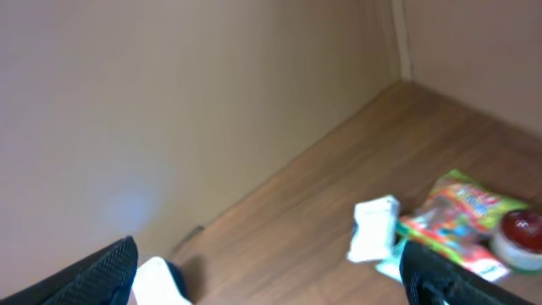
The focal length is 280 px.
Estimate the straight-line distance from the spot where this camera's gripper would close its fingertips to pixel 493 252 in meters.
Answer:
0.468

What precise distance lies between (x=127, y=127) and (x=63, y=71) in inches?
5.24

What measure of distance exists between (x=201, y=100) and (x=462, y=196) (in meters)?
0.500

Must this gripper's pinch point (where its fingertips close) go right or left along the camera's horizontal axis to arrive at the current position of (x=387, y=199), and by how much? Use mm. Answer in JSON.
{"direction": "right", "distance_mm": 218}

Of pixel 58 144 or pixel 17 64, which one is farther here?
pixel 58 144

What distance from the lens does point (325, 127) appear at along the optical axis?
0.734m

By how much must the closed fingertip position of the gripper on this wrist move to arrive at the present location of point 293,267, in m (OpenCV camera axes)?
(0.051, 0.201, 0.464)

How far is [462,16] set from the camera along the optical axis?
0.496 meters

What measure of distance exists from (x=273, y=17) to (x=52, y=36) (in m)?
0.365

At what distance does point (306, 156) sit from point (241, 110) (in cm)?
22.5

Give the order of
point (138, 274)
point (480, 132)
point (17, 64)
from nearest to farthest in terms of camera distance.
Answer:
point (17, 64) → point (480, 132) → point (138, 274)

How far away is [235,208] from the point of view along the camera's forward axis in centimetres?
73.0

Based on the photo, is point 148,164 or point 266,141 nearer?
point 148,164

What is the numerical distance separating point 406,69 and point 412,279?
74.5 cm

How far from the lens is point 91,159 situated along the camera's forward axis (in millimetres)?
523

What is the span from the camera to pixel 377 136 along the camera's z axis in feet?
2.164

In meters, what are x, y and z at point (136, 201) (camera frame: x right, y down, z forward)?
(-0.294, 0.111, 0.611)

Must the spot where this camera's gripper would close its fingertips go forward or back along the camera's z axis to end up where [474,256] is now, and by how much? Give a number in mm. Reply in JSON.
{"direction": "forward", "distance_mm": 306}

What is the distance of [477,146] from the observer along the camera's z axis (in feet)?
1.757

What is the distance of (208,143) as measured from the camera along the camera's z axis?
61.4 cm

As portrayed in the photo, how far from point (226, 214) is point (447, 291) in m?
0.691

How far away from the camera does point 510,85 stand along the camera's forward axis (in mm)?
492

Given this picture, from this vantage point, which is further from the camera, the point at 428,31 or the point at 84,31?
the point at 428,31

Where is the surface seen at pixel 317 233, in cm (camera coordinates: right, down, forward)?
(10.3, 17.3, 58.0)

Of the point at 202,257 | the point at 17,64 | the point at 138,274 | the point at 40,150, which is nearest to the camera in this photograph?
the point at 17,64

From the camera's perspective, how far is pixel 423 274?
3.20 inches

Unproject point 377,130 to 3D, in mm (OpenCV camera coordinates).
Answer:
(266, -52, 672)
